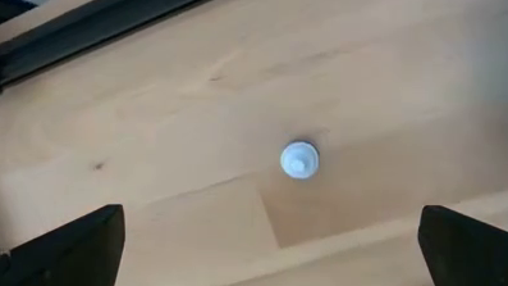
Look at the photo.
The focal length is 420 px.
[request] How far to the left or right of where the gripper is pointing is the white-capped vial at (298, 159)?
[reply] Estimate: 0.027 metres to the right.
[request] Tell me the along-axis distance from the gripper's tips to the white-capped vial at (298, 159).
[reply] Roughly 0.090 metres.
